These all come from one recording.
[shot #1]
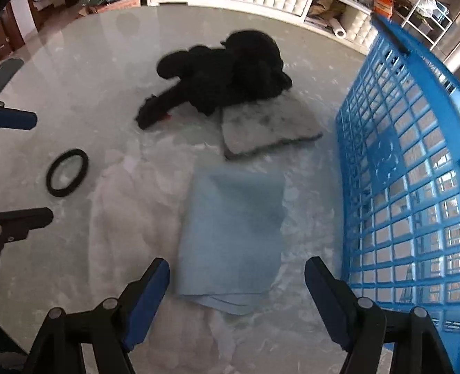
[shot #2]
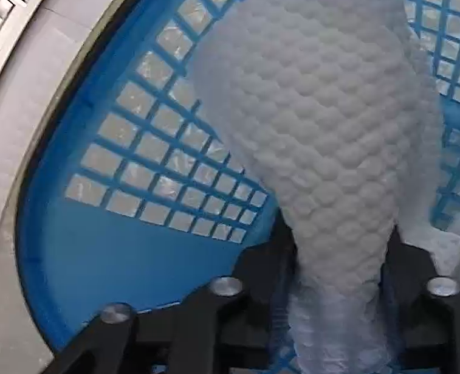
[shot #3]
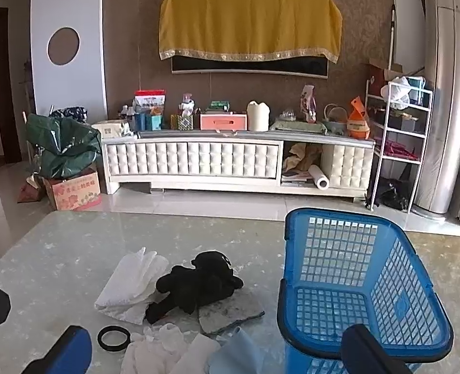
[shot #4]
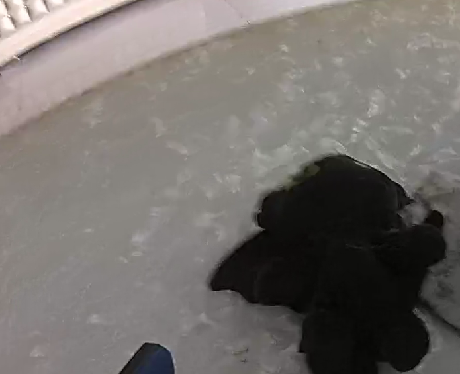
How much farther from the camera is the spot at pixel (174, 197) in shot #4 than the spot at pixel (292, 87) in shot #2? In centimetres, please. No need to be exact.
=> 19 cm
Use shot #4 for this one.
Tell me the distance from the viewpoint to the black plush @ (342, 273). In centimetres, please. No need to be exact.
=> 18 cm
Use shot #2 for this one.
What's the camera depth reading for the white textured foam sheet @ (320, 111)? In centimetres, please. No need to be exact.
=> 9 cm
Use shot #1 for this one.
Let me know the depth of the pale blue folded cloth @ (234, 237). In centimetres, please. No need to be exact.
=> 12 cm
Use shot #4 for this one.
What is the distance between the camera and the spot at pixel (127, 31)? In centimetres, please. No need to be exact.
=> 129 cm
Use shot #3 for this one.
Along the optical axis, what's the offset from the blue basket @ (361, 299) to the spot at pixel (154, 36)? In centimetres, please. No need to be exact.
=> 143 cm
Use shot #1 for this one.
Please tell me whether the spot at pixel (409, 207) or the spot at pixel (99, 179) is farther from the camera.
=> The spot at pixel (99, 179)
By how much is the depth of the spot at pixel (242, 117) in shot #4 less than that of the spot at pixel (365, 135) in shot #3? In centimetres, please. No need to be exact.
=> 134 cm
